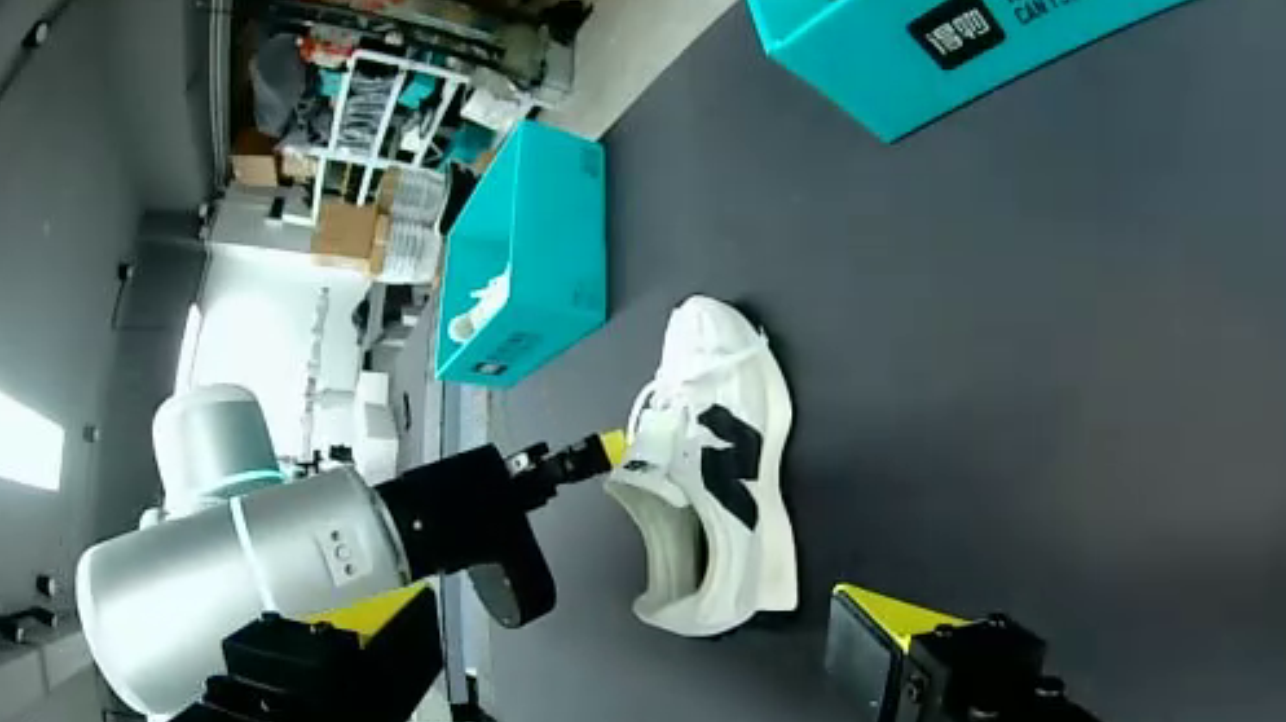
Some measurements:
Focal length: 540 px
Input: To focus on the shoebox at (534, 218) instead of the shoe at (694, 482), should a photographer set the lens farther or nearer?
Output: farther
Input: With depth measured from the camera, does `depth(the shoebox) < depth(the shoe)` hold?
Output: no
